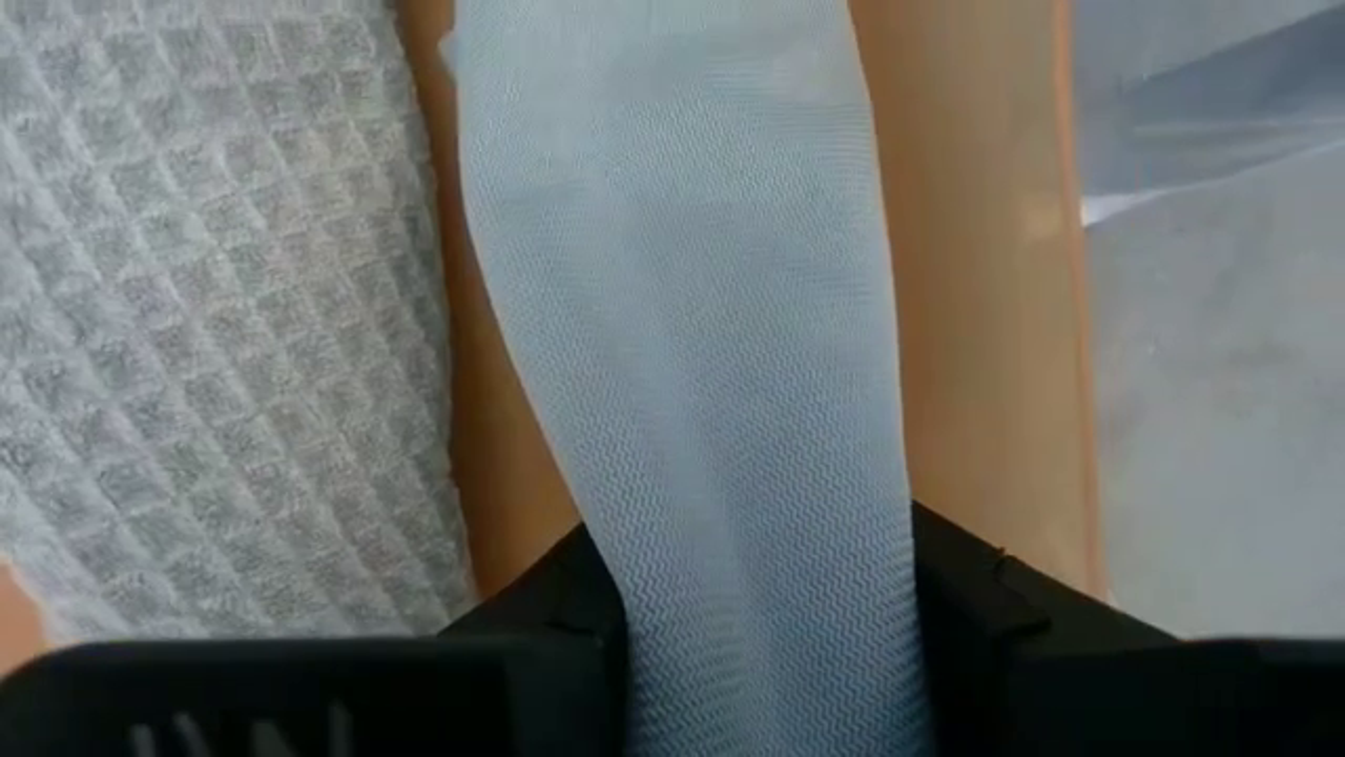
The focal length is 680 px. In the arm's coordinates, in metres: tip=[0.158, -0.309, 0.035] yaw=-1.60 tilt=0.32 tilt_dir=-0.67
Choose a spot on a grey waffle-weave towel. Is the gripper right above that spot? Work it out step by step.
Grey waffle-weave towel: pixel (232, 505)
Going straight down, the gripper lands at: (741, 504)
Offset right in the picture ≈ -0.073 m
Offset up in the picture ≈ 0.004 m
Picture right, in the arm's axes = (cos(yaw), sin(yaw)) = (cos(-1.60), sin(-1.60)) = (-0.029, -1.000)
Picture up, in the arm's axes = (-sin(yaw), cos(yaw)) = (1.000, -0.029)
Move = offset right × picture right + offset up × picture up = -0.073 × (-0.029, -1.000) + 0.004 × (1.000, -0.029) = (0.006, 0.073) m
Goal = tip + move = (0.158, -0.309) + (0.006, 0.073) = (0.164, -0.236) m
Length of the move = √(0.006² + 0.073²) = 0.073 m
Lined up (within 0.02 m)? 0.073 ≥ 0.02, so no
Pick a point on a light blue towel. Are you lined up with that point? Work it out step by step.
Light blue towel: pixel (669, 167)
Going straight down, the gripper lands at: (741, 504)
Offset right in the picture ≈ -0.014 m
Offset up in the picture ≈ 0.049 m
Picture right, in the arm's axes = (cos(yaw), sin(yaw)) = (cos(-1.60), sin(-1.60)) = (-0.029, -1.000)
Picture up, in the arm's axes = (-sin(yaw), cos(yaw)) = (1.000, -0.029)
Move = offset right × picture right + offset up × picture up = -0.014 × (-0.029, -1.000) + 0.049 × (1.000, -0.029) = (0.049, 0.013) m
Goal = tip + move = (0.158, -0.309) + (0.049, 0.013) = (0.207, -0.296) m
Length of the move = √(0.049² + 0.013²) = 0.051 m
Lined up (within 0.02 m)? 0.051 ≥ 0.02, so no
